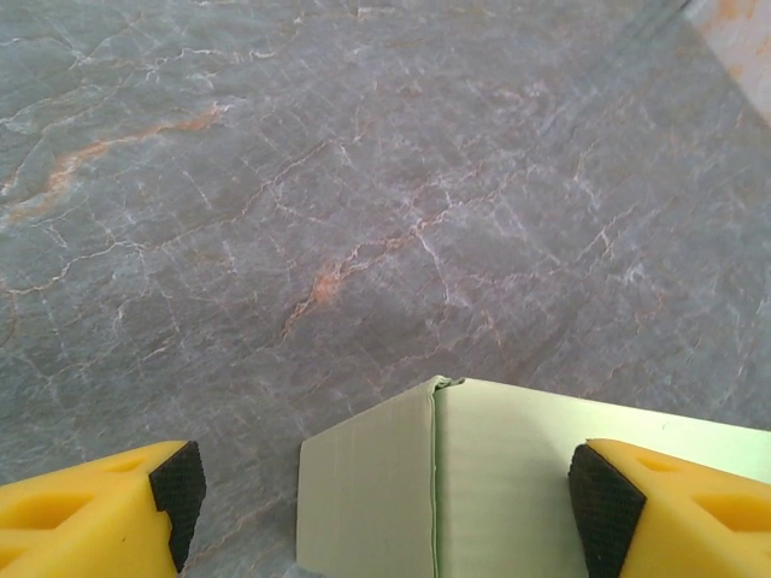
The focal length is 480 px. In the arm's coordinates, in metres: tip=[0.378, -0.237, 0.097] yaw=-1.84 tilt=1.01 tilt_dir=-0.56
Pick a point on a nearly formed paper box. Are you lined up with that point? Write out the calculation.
Nearly formed paper box: pixel (442, 482)
Where the gripper would land if lowered vertically: (283, 499)
Gap right in the picture ≈ 0.007 m
Gap up in the picture ≈ -0.003 m
Picture right, in the arm's axes = (cos(yaw), sin(yaw)) = (cos(-1.84), sin(-1.84)) = (-0.266, -0.964)
Picture up, in the arm's axes = (-sin(yaw), cos(yaw)) = (0.964, -0.266)
Move = gap right · picture right + gap up · picture up = 0.007 · (-0.266, -0.964) + (-0.003) · (0.964, -0.266) = (-0.005, -0.006) m
Goal = tip + move = (0.378, -0.237) + (-0.005, -0.006) = (0.373, -0.243) m
Distance to move = √((-0.005)² + (-0.006)²) = 0.008 m
Lined up (within 0.02 m)? 0.008 < 0.02, so yes
